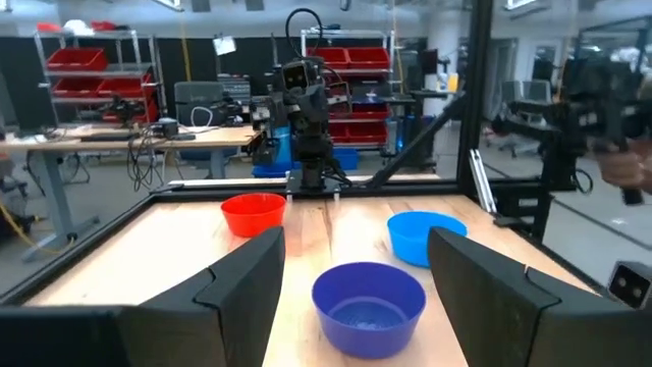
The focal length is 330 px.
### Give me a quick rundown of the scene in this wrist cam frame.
The gripper's two dark fingers point at a light wood tabletop with a red, a blue and a purple bowl on it. A black robot arm stands at the far side of the table. Behind it is a lab space with desks and shelves holding red bins.

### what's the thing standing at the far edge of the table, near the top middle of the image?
It's a black robot arm.

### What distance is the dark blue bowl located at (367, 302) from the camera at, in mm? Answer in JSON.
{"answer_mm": 399}

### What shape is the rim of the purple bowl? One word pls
Round

